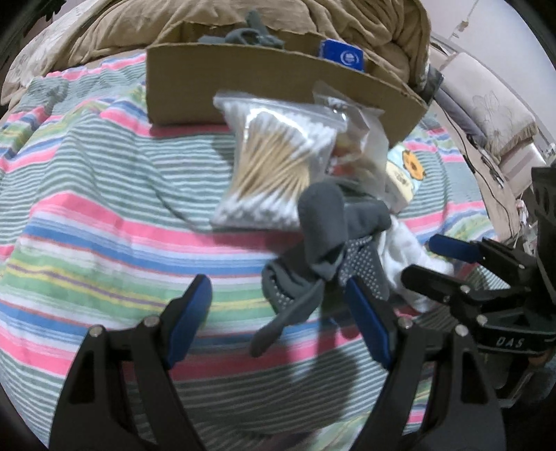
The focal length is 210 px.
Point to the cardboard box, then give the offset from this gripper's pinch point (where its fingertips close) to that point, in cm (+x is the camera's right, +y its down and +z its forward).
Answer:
[243,83], offset (-2.2, -12.9, -1.1)

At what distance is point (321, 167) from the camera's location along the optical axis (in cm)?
12.0

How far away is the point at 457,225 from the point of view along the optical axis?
0.189 metres

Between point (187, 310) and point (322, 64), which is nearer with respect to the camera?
point (187, 310)

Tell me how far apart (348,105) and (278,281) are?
5.10 inches

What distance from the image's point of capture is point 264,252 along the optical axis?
0.138 metres

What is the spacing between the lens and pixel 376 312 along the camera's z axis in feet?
0.260

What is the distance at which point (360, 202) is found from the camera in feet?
0.463

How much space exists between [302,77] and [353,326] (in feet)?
0.603

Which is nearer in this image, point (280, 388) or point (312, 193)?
point (312, 193)

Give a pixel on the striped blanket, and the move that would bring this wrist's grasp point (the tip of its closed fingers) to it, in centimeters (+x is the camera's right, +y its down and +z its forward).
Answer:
(104, 214), offset (-9.5, -4.0, -4.0)

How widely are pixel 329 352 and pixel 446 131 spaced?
472mm

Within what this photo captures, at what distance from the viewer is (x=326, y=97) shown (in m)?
0.128

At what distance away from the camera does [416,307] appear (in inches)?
5.33

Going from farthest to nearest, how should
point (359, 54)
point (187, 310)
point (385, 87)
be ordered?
1. point (359, 54)
2. point (385, 87)
3. point (187, 310)

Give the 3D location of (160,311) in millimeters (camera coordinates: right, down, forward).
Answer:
(-65, 49, 99)

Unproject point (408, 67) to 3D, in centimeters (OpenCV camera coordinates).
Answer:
(41.6, -49.5, 43.4)

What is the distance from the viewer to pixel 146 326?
0.213ft

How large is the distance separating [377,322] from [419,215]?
16.2 cm
